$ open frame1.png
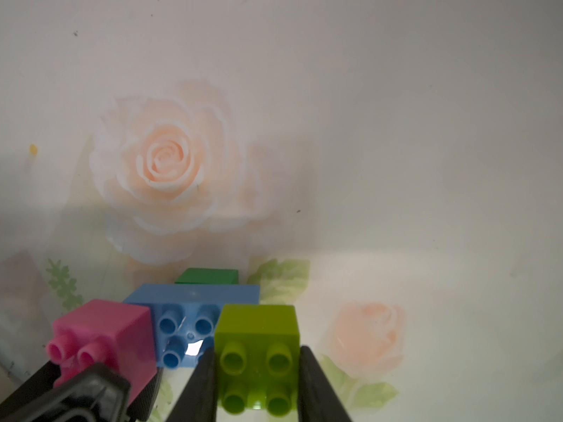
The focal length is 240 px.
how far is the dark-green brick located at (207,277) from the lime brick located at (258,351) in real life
approx 65 millimetres
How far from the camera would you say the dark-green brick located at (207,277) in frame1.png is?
Looks like 134 millimetres.
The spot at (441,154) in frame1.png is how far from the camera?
Somewhere near 131 millimetres.
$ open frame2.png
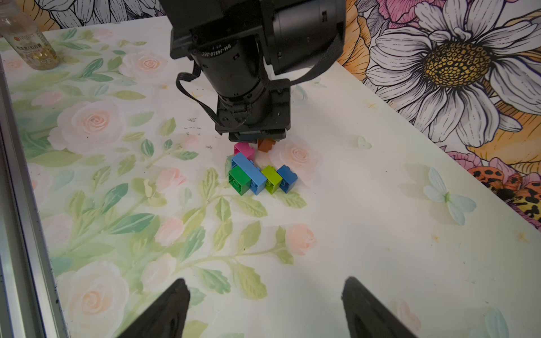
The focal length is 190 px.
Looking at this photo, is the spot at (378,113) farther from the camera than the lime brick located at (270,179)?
Yes
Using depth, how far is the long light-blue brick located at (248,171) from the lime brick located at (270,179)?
Approximately 38 millimetres.
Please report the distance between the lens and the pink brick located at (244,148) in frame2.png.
Close to 328 millimetres.
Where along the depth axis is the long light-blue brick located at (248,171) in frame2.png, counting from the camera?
About 302 millimetres.
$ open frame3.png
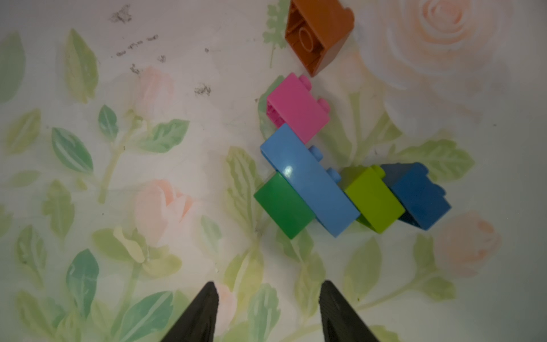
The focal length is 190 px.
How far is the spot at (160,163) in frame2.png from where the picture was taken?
About 315 millimetres.
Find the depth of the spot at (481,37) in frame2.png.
The depth is 354 millimetres.
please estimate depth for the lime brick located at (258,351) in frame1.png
Maybe 81 millimetres.
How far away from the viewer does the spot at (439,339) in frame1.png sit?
I'd estimate 145 millimetres.
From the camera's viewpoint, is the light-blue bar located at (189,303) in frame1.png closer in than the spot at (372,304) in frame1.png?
Yes
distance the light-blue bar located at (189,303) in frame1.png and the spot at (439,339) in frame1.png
Straight line: 143 millimetres.
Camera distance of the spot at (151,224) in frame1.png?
Approximately 141 millimetres.
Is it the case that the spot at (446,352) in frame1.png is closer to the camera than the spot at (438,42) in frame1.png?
No
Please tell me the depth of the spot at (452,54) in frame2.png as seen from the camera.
Somewhere near 391 millimetres.
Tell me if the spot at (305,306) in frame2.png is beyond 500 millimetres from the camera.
No
